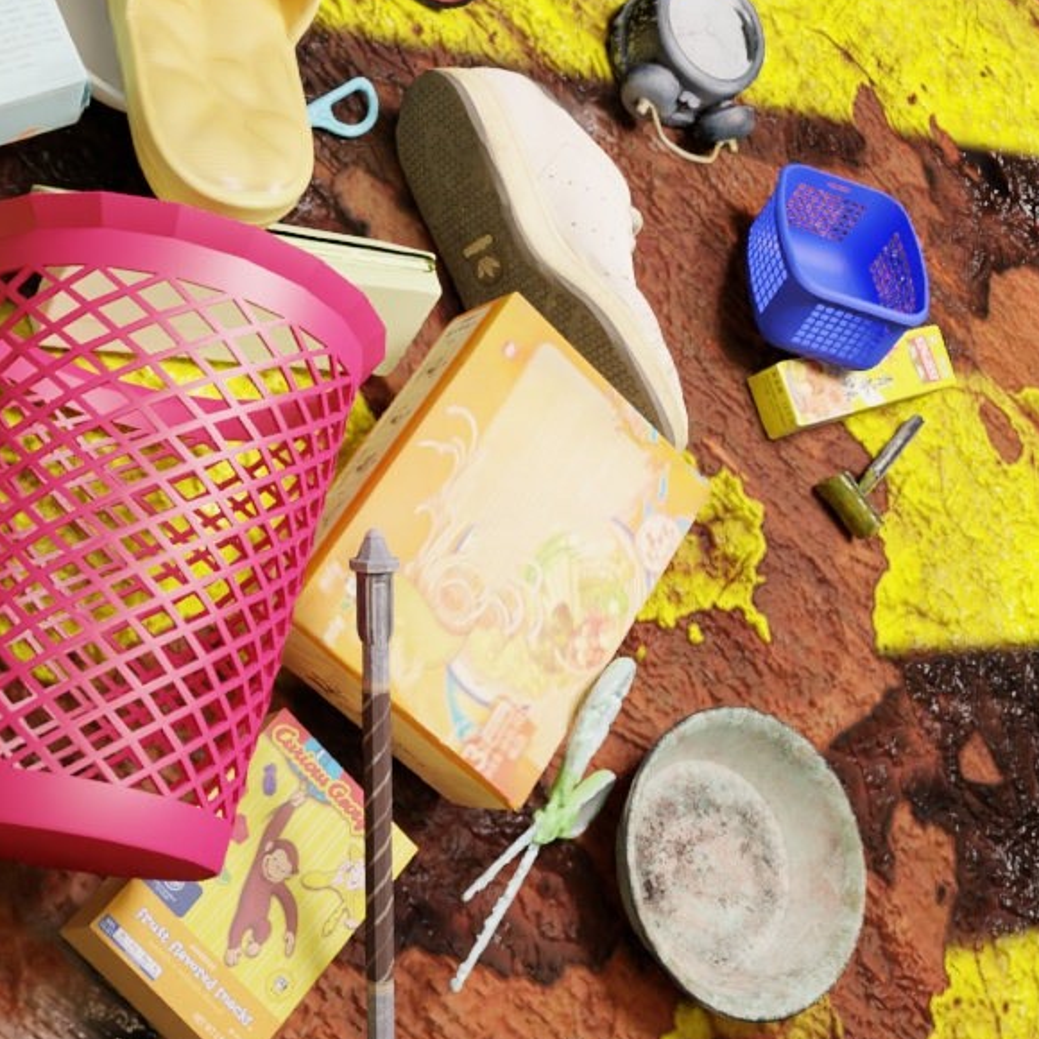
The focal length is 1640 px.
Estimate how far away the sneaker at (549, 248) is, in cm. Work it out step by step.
Edges: (505, 70), (678, 450)
Actual size across the view: about 22.3 cm
Size in the image = sqrt((678 - 505)^2 + (450 - 70)^2) = 418 px
Depth = focal length * actual size / size in the image = 1640 * 22.3 / 418 = 87.5 cm
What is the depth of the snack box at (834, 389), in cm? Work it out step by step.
Edges: (755, 406), (946, 349)
Actual size across the view: about 12.1 cm
Size in the image = sqrt((946 - 755)^2 + (406 - 349)^2) = 199 px
Depth = focal length * actual size / size in the image = 1640 * 12.1 / 199 = 99.7 cm
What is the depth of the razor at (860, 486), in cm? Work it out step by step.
Edges: (819, 497), (924, 420)
Actual size across the view: about 7.9 cm
Size in the image = sqrt((924 - 819)^2 + (497 - 420)^2) = 130 px
Depth = focal length * actual size / size in the image = 1640 * 7.9 / 130 = 99.7 cm
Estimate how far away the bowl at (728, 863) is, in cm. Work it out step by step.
Edges: (742, 707), (742, 1020)
Actual size across the view: about 16.1 cm
Size in the image = 1020 - 707 = 313 px
Depth = focal length * actual size / size in the image = 1640 * 16.1 / 313 = 84.4 cm
